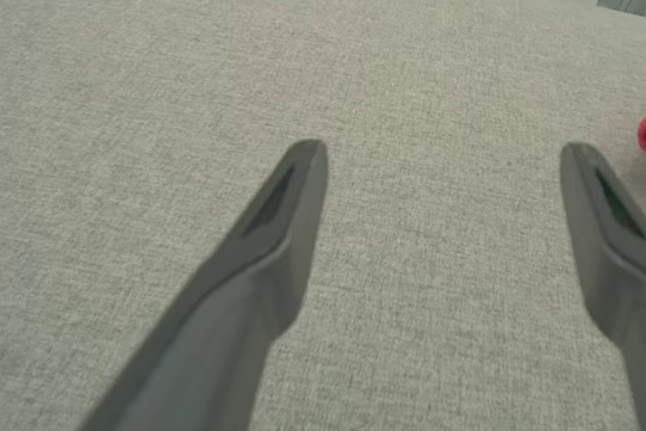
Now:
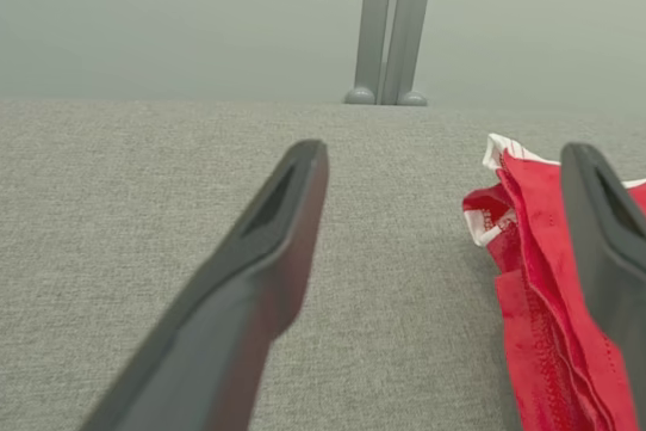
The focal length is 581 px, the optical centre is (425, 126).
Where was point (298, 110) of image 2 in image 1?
[587, 7]
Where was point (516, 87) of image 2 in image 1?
out of view
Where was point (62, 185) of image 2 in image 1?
[403, 28]
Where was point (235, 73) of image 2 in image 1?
out of view
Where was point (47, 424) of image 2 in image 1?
[431, 212]
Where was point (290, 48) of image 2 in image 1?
out of view
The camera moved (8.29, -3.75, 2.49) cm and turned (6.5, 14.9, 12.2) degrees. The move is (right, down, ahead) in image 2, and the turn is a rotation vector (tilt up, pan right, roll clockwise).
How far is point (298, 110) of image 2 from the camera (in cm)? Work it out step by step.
Match in image 1: (587, 7)
Lens distortion: small
With the camera's turn undone = (587, 7) rotated by (-6.5, -14.9, -12.2) degrees = (411, 63)
Disparity in x = 411 − 298 = 113 px
Pixels from centre = 411 − 425 = -14 px
Depth = (focal length × move right − pixels from centre × move ahead) ÷ disparity = (581 × 8.29 − (-14) × 2.49) ÷ 113 = (4816.49 − (-34.86)) ÷ 113 = 4851.35 ÷ 113 = 42.9 cm
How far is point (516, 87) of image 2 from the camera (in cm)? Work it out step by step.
Match in image 1: out of view, so can't triangulate
Depth by eye ≈ 81.5 cm
